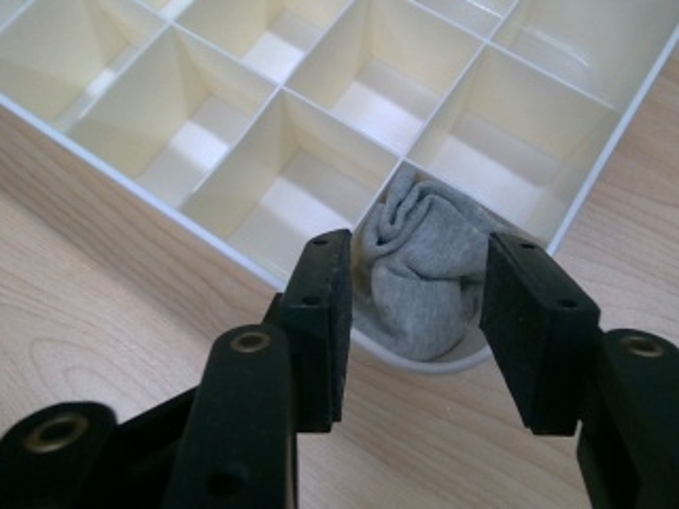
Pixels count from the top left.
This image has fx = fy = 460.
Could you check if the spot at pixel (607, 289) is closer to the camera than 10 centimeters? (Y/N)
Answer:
N
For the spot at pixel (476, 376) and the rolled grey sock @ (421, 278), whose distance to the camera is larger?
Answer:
The farther one is the spot at pixel (476, 376).
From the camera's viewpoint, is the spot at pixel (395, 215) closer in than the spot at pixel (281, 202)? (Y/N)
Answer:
Y
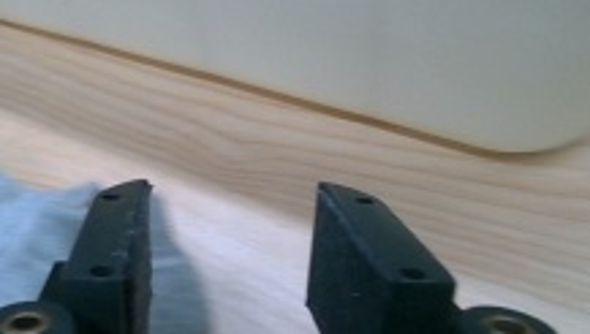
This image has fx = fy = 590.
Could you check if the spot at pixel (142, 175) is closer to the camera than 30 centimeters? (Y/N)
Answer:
Y
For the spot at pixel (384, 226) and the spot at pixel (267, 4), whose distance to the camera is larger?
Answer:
The farther one is the spot at pixel (267, 4).
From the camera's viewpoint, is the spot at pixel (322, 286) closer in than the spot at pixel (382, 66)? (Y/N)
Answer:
Y
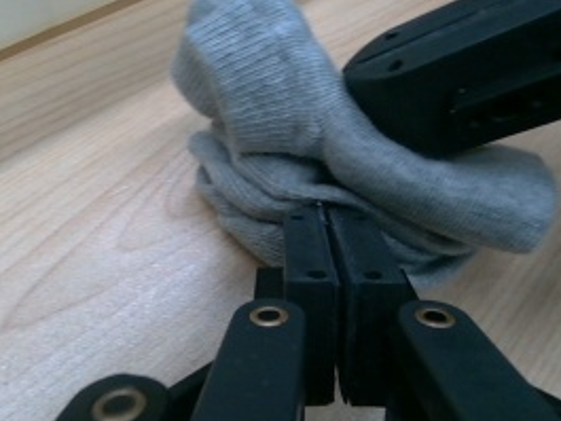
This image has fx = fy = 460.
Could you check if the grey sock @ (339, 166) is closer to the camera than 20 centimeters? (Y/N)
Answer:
Y
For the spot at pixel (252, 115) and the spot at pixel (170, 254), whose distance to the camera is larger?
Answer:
The farther one is the spot at pixel (170, 254).
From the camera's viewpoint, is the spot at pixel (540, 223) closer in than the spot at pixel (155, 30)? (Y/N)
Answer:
Y
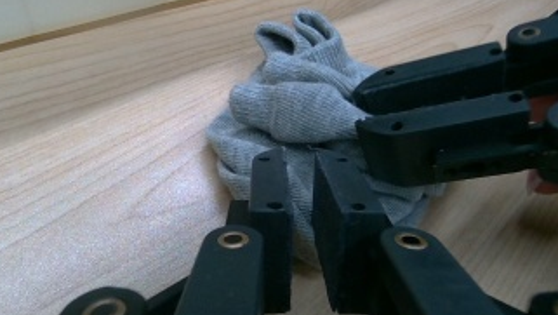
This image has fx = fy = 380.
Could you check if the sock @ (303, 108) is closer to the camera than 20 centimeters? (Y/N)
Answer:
Y
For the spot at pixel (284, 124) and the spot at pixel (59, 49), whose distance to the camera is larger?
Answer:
The farther one is the spot at pixel (59, 49).
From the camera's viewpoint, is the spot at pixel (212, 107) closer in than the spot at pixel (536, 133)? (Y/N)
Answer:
N
